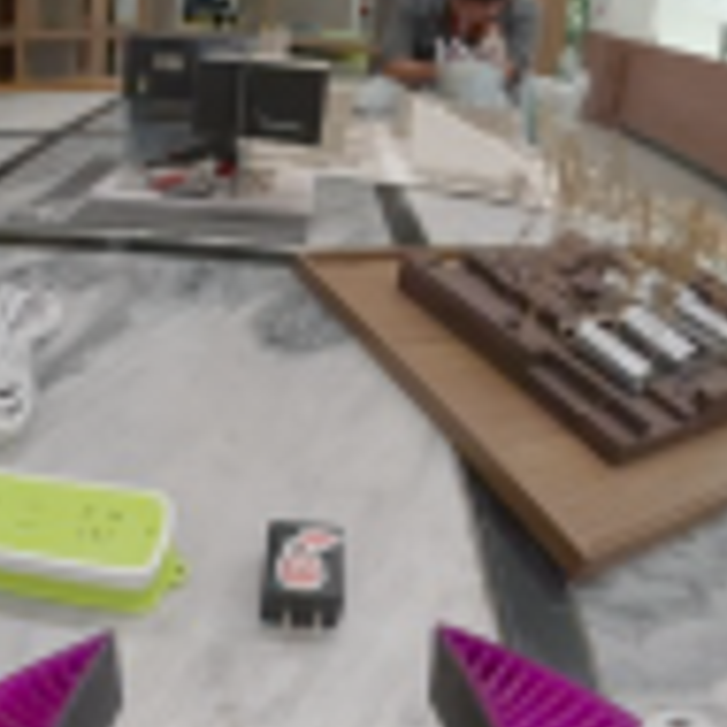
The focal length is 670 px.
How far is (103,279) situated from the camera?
59.6 cm

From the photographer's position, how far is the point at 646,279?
69.1cm

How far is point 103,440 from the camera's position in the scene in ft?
1.30

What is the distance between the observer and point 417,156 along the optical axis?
1.20 metres

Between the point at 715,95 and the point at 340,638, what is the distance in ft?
22.08

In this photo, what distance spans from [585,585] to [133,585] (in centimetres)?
24.4

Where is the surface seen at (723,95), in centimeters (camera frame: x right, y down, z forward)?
(352.9, -251.8, 531.9)

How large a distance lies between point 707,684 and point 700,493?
6.68 inches

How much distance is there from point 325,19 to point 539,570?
653.2 centimetres

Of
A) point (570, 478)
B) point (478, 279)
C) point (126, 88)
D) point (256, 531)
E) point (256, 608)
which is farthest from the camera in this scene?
point (126, 88)

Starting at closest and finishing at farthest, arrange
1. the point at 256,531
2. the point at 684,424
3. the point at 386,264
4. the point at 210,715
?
the point at 210,715 → the point at 256,531 → the point at 684,424 → the point at 386,264

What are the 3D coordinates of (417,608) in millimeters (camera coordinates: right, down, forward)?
(30, 123, 323)

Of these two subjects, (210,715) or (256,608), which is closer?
(210,715)

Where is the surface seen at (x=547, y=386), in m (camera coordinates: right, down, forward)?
(0.141, 0.017, 0.497)

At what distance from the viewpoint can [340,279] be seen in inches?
25.59

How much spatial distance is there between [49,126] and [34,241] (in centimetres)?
70.2

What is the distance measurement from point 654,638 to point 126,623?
0.28 m

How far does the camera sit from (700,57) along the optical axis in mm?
5502

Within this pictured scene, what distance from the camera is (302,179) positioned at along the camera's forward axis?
3.051ft

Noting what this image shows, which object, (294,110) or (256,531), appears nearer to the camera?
(256,531)

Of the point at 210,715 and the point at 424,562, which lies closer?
the point at 210,715

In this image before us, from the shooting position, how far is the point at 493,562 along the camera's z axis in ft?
1.18

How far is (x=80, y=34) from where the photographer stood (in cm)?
252.3
